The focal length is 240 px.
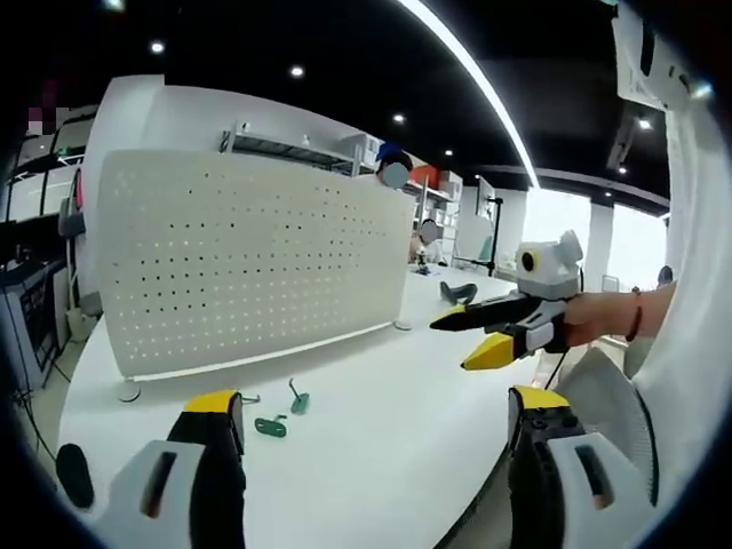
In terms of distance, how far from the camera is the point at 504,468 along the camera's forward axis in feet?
0.686

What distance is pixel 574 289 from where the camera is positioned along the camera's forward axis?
0.660ft

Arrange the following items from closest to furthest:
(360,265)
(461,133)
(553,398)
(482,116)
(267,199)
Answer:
(553,398) < (267,199) < (360,265) < (482,116) < (461,133)

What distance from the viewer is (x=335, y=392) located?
373 mm

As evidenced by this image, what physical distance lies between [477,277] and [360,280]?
60.29 inches

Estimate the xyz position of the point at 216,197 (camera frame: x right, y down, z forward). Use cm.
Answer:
(-23.9, -12.8, 30.3)

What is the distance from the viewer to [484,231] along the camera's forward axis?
4.751m

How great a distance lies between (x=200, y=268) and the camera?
312 millimetres

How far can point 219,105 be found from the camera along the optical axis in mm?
1778

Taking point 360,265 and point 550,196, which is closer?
point 360,265

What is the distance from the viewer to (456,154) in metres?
4.393

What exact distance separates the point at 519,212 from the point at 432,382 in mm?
5582

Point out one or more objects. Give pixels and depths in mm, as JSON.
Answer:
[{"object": "white table", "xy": [378, 389], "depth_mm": 396}]

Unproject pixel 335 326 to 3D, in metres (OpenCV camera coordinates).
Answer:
(-0.082, 0.107, 0.548)

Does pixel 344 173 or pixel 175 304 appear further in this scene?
pixel 344 173

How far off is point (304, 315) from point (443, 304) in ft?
2.128

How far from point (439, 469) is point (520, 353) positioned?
0.591 ft

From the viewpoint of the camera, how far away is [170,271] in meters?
0.276
